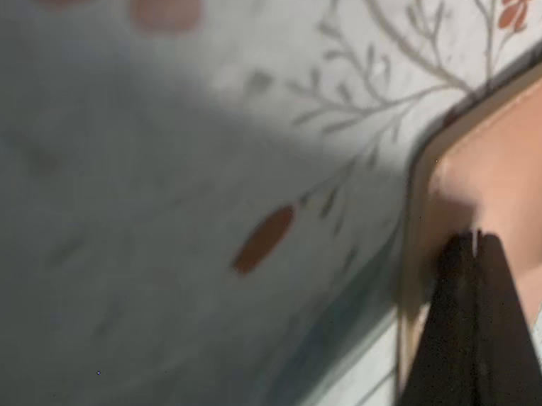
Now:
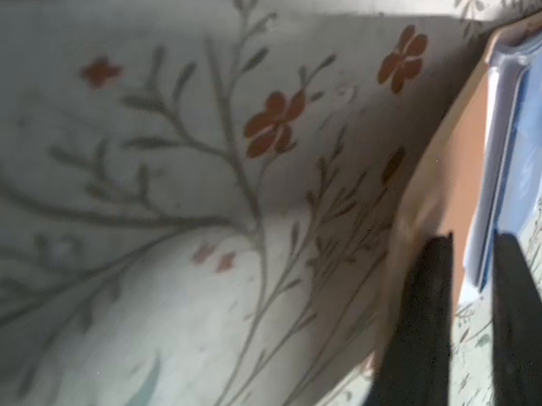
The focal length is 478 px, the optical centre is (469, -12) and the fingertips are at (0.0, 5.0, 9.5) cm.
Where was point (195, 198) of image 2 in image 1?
[460, 55]
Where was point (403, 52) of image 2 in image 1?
out of view
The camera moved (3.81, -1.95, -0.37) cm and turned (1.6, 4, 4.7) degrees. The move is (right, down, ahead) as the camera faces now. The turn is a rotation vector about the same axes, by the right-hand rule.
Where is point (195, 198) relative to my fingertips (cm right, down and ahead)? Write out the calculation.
In image 1: (460, 55)
Lens distortion: small
Corrected for the turn = (460, 55) rotated by (-1.6, -4, -4.7) degrees = (433, 71)
Disparity in x = 433 - 195 = 238 px
Pixels from centre = 433 - 469 = -36 px
Depth = (focal length * move right - pixels from centre * move ahead) / disparity = (478 * 3.81 - (-36) * (-0.37)) / 238 = (1821.18 - 13.32) / 238 = 1807.86 / 238 = 7.6 cm
Right of the camera ~ -4.4 cm
Down from the camera ~ 3.1 cm
Offset = (right, down, depth) - fingertips = (-4.4, 3.1, 7.6) - (0.0, 5.0, 9.5) = (-4.4, -1.9, -1.9) cm
Would closing now pinch that exact spot? no
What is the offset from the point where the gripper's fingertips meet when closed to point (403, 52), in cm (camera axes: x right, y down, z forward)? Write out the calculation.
In image 1: out of view, so can't triangulate
Depth by eye ~ 11.4 cm
Right of the camera = (x - centre x) * depth / focal length = (403 - 469) * 11.4 / 478 = -1.6 cm
Down from the camera = (y - centre y) * depth / focal length = (52 - (-12)) * 11.4 / 478 = 1.5 cm
Offset = (right, down, depth) - fingertips = (-1.6, 1.5, 11.4) - (0.0, 5.0, 9.5) = (-1.6, -3.5, 1.9) cm
Would closing now pinch that exact spot? no
